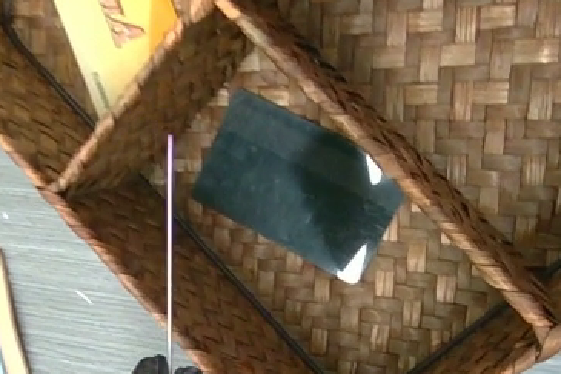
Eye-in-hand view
Q: Would you mind estimating how wide the black card seen at (289,179) is? Use a full sentence.
A: The black card seen at (289,179) measures 5.2 centimeters across.
Q: How big is the black card seen at (289,179) along its longest side? Use a full sentence.
A: Measured end to end, the black card seen at (289,179) is approximately 8.3 centimeters.
